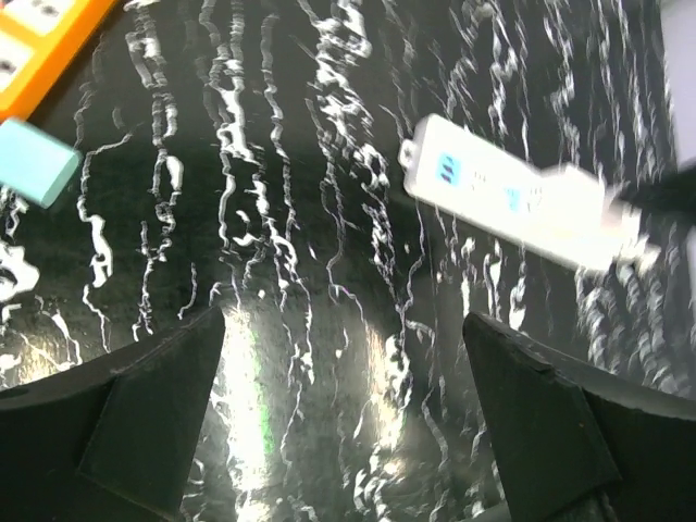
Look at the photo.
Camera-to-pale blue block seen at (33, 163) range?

0.275m.

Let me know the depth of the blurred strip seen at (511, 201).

0.458m.

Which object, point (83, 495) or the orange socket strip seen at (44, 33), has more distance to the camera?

The orange socket strip seen at (44, 33).

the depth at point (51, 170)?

0.280m.

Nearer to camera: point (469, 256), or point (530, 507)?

Point (530, 507).

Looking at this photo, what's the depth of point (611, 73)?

0.611m.

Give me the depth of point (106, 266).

0.313m.

